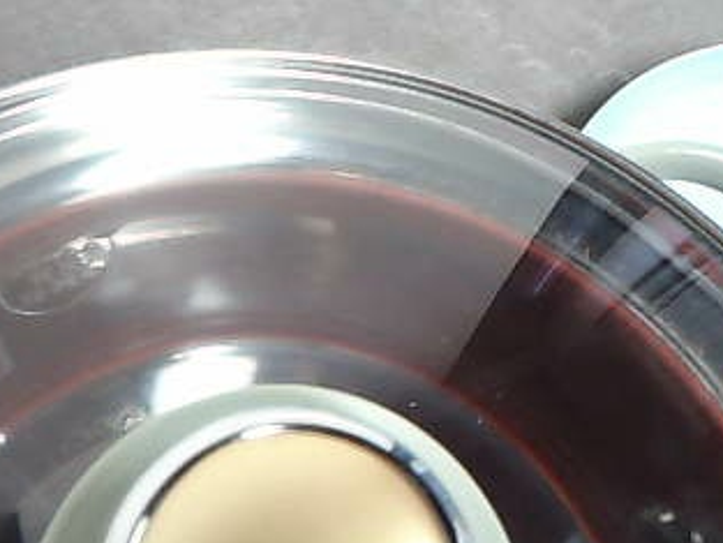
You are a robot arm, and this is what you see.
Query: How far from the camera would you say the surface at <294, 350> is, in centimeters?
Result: Maybe 24.7 cm.
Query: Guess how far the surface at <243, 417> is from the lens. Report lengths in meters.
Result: 0.134 m, roughly.
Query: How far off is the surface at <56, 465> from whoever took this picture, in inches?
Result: 9.4 in, roughly.
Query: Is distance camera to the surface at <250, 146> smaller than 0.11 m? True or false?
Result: False.
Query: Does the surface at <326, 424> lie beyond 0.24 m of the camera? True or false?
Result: False.
